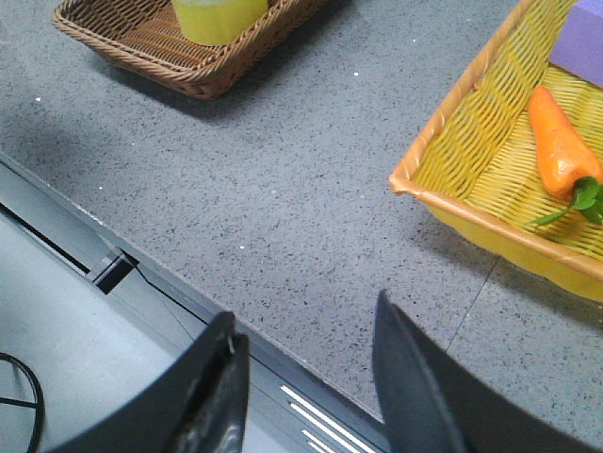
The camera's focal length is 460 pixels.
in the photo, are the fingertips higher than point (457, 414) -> Yes.
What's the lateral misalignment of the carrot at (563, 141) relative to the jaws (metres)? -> Estimate: 0.195 metres to the right.
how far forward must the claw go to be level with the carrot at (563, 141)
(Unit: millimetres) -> About 253 millimetres, forward only.
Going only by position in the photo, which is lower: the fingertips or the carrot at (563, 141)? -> The fingertips are lower in the photo.
